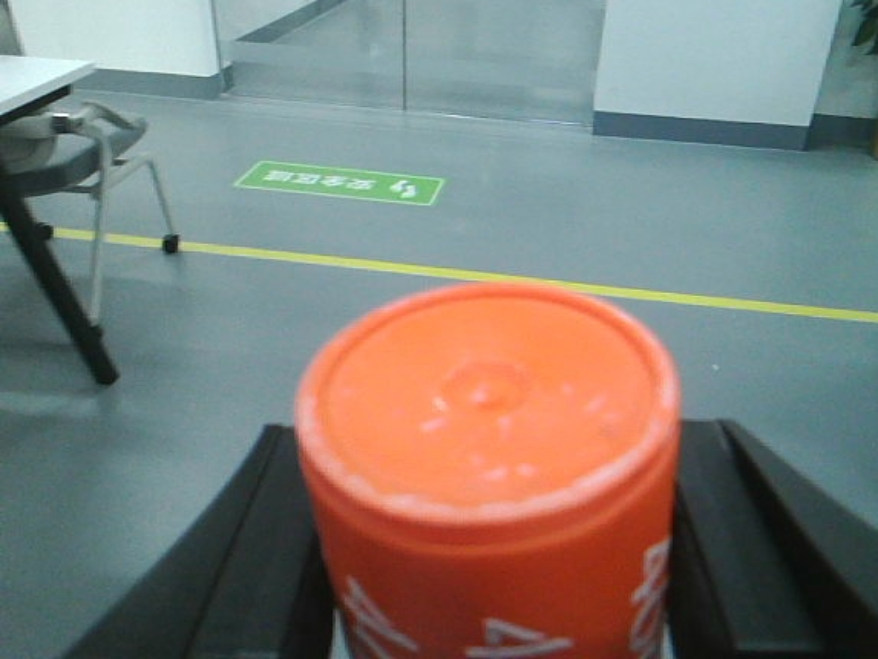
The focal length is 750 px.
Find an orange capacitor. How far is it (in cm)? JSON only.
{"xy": [488, 416], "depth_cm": 8.6}
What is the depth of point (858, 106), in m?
3.47
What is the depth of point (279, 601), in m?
0.09
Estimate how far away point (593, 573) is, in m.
0.08
